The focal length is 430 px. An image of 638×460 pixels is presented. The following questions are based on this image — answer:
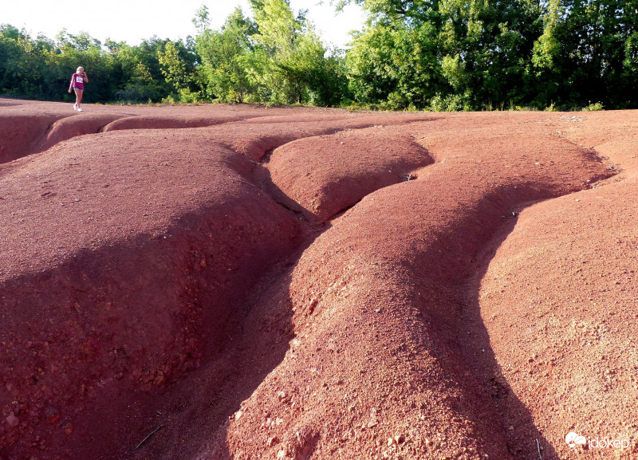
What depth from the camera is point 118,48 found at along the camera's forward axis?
3381 centimetres

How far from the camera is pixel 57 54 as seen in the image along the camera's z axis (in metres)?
28.6

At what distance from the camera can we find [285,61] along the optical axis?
21.8 m

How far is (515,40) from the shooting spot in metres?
18.3

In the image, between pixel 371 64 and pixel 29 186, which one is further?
pixel 371 64

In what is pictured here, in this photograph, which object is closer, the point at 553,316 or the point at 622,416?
the point at 622,416

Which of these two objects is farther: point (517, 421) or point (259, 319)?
point (259, 319)

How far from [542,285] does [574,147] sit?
492cm

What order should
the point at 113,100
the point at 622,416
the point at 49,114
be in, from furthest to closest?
the point at 113,100 > the point at 49,114 > the point at 622,416

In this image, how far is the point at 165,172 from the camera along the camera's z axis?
5.59 metres

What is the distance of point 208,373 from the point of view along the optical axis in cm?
357

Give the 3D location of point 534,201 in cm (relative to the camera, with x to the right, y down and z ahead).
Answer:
(282, -37, 556)

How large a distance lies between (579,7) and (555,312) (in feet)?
66.1

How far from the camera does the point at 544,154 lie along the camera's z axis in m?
6.83

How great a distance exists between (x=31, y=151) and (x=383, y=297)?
8.61m

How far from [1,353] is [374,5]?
22.3 metres

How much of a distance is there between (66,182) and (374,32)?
18903 millimetres

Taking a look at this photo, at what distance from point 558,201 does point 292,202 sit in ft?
11.0

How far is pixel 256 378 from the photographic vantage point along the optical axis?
3.34 metres

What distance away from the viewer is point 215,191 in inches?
201

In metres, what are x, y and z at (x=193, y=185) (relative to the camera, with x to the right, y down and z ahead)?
(-1.54, -0.55, 5.23)

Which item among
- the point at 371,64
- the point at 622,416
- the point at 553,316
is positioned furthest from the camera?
the point at 371,64

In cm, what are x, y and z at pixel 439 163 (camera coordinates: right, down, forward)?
(192, -105, 675)
